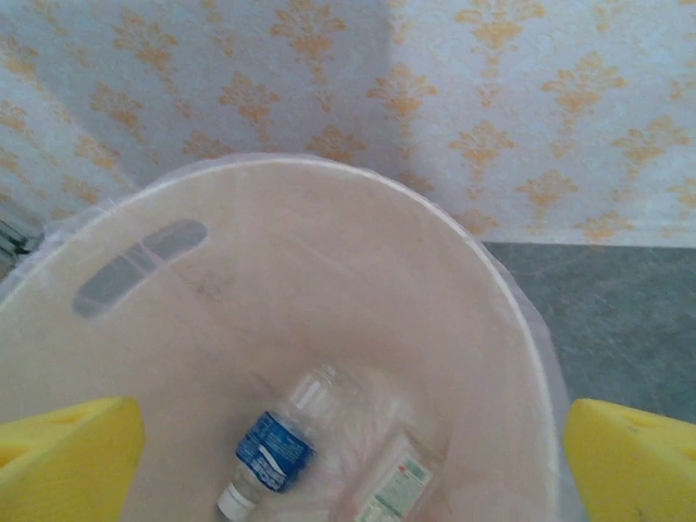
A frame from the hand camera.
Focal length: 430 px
> Along the gripper's pointing direction, how far is the fingertip plane from the blue-labelled bottle at (x=272, y=448)? (in m) Leave out the unit.
0.195
> Along the approach axis only, how far from the fingertips to the white-labelled bottle at (x=394, y=492)? (in m) Leave out the unit.
0.153
> Please state the horizontal and vertical adjustment that aligns the gripper's axis with the white-labelled bottle at (x=394, y=492). (in m) Leave out the unit. Use signs: + is left and up.
[-0.033, -0.244]
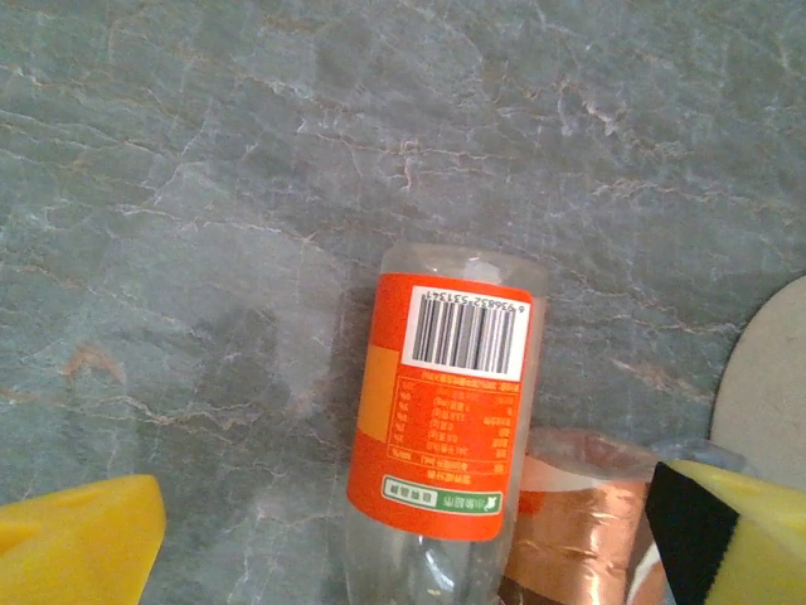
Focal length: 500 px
> Along the gripper's pointing direction, how far is the fingertip plane from the orange-labelled bottle? (in m) Leave out the unit.
0.049
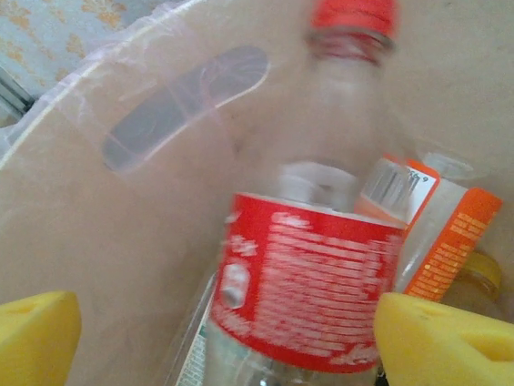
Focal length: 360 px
> Along the gripper's pointing direction, how far is the fingertip plane from the red-labelled bottle at (x=305, y=278)? (in m) Leave out the unit.
0.019
